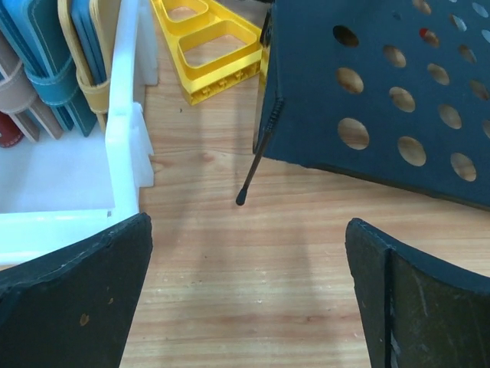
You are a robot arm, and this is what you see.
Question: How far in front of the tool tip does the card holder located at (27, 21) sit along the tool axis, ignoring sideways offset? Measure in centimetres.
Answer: 7 cm

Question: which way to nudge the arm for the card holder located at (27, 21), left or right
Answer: left

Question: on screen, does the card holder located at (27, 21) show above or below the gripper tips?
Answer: above

